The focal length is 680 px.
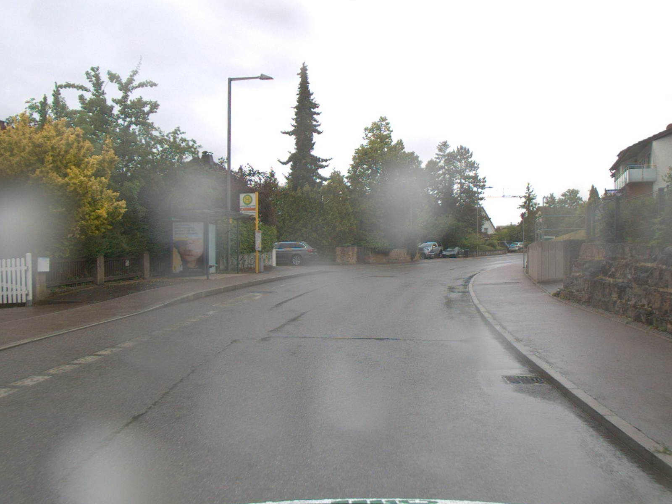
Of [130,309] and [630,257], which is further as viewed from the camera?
[130,309]

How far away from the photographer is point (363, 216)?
170 feet

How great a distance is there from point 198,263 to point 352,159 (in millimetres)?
34056

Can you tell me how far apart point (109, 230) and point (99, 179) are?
3218 millimetres

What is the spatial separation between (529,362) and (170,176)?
16298mm

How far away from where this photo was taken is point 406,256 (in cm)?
5934

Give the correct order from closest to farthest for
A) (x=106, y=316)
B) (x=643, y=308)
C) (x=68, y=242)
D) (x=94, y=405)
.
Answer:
(x=94, y=405) → (x=643, y=308) → (x=106, y=316) → (x=68, y=242)

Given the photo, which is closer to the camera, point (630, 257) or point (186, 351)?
point (186, 351)

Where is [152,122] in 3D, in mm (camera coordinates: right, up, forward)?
(-6015, 4056, 22299)

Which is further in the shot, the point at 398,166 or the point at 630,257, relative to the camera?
the point at 398,166

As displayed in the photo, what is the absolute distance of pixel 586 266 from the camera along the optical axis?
16.3 m

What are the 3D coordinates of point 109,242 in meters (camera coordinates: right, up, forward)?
(-6.57, 0.26, 19.82)

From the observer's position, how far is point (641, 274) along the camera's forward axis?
12566mm

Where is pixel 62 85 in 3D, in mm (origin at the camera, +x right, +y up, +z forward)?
(-7017, 4060, 17510)

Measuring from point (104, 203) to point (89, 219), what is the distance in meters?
0.55

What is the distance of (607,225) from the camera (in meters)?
15.8

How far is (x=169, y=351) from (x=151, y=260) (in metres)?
14.4

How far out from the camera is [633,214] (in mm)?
14331

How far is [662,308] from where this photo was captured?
11.5 metres

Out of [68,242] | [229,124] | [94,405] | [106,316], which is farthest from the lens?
[229,124]

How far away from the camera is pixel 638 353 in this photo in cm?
906

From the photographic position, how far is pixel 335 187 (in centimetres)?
4789

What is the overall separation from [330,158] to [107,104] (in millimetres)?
34380
